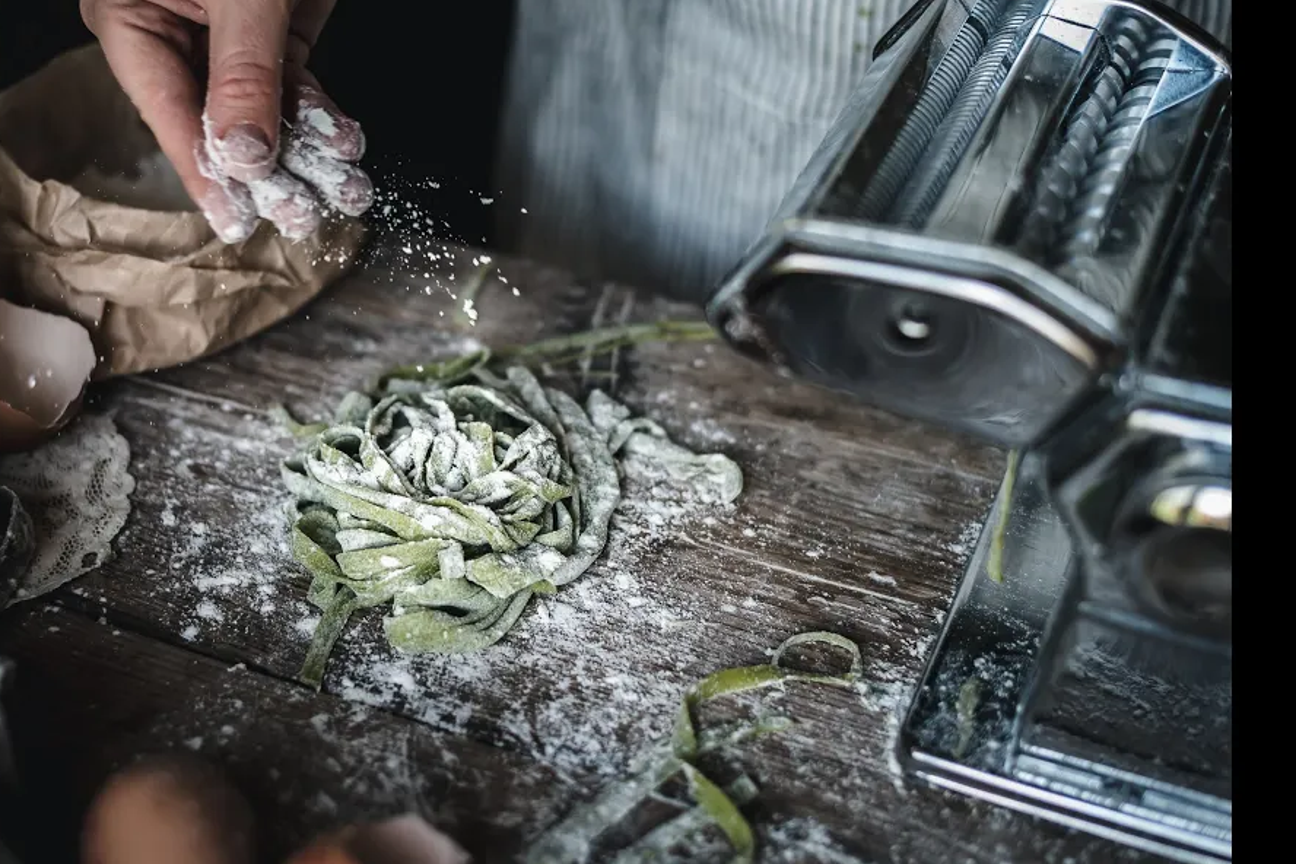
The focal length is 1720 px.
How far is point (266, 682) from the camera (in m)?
0.454
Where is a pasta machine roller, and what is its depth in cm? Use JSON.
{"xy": [1045, 356], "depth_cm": 37.0}
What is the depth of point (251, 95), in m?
0.484
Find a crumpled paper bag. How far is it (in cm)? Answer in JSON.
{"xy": [117, 228], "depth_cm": 53.8}
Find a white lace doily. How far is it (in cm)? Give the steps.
Location: (69, 499)
Edge pixels: (48, 590), (89, 415)
Apparent span = √((89 − 48)² + (590 − 415)²) = 180 px
Actual span ≈ 5.3 cm
Depth = focal length × actual span / apparent span = 1720 × 5.3 / 180 = 50.6 cm
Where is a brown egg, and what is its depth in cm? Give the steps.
Location: (19, 374)
Edge pixels: (12, 453), (25, 308)
Apparent span = √((25 − 12)² + (453 − 308)²) = 146 px
Actual span ≈ 4.5 cm
Depth = focal length × actual span / apparent span = 1720 × 4.5 / 146 = 53.0 cm
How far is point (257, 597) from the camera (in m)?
0.478
